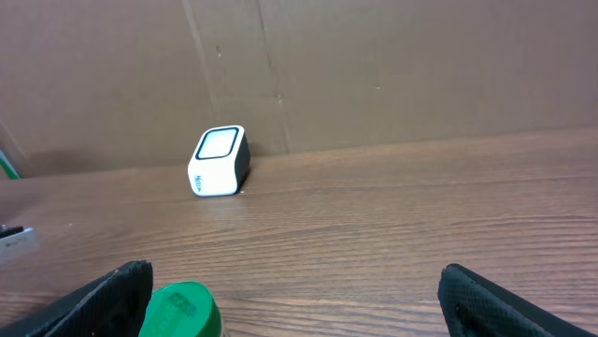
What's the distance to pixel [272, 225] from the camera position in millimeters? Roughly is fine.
435 mm
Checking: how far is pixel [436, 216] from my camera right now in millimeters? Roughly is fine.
386 mm
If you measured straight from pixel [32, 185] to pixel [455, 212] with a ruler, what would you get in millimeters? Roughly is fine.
970 mm
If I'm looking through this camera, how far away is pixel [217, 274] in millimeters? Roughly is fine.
364 mm
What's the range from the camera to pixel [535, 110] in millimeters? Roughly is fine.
528 mm
